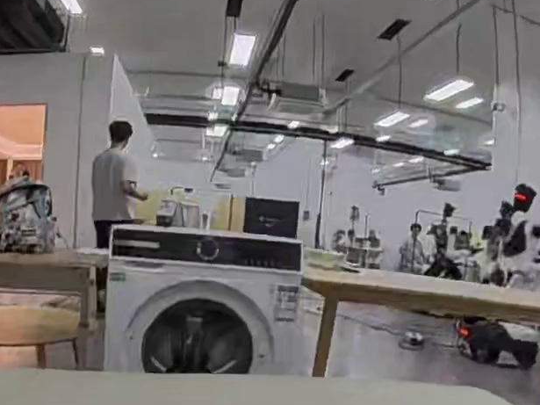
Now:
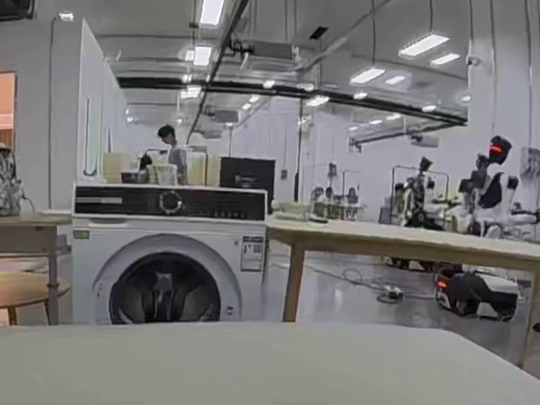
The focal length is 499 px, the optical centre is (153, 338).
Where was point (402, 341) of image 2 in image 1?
[437, 397]
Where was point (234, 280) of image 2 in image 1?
[267, 329]
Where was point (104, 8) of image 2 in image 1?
[135, 44]
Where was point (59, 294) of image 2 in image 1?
[88, 334]
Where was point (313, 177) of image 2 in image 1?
[336, 219]
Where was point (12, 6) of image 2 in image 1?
[46, 39]
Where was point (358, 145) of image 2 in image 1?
[381, 188]
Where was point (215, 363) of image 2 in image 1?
out of view
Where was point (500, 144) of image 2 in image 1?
[524, 192]
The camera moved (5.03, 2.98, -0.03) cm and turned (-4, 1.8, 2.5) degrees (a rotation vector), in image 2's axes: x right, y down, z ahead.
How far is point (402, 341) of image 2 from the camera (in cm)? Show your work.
Same point in image 1: (437, 397)
Lens distortion: too large to triangulate
Depth ≈ 95.8 cm
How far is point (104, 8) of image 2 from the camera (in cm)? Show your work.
Same point in image 1: (135, 44)
Lens distortion: too large to triangulate
Depth ≈ 720.8 cm
